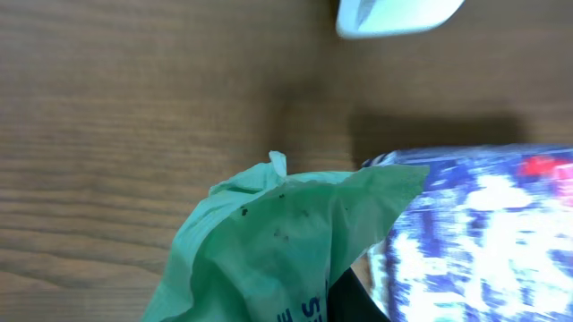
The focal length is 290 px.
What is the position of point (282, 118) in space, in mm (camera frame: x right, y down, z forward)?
(-5, -32, 218)

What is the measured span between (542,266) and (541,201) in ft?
0.110

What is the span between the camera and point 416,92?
0.222 m

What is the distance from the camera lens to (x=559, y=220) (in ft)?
0.496

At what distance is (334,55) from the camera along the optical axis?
224 mm

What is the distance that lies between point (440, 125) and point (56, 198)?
29.0 centimetres

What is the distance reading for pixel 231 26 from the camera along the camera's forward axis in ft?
0.737

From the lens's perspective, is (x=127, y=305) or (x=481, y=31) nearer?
(x=127, y=305)

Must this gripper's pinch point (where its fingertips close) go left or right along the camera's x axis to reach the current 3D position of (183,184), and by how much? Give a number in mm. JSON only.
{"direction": "left", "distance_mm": 76}

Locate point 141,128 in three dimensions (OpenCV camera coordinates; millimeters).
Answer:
(-110, -25, 216)

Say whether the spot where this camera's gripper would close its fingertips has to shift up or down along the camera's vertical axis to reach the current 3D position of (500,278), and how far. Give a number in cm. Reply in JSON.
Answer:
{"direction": "down", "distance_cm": 2.6}

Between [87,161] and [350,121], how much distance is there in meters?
0.198

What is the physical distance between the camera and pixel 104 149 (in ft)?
0.703

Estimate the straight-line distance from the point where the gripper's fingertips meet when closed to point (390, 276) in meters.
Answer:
0.095

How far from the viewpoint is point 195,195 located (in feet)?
0.695

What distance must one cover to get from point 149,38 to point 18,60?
101mm

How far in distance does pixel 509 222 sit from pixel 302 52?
173 millimetres

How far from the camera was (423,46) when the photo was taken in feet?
0.739

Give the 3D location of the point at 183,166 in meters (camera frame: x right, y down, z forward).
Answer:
(-0.077, 0.004, 0.214)

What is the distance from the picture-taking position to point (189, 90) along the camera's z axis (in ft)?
0.720

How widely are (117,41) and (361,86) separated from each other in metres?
0.191

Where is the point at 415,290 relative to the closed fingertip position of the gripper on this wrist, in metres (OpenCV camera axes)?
(0.069, 0.035, 0.058)

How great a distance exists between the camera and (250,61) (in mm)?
222
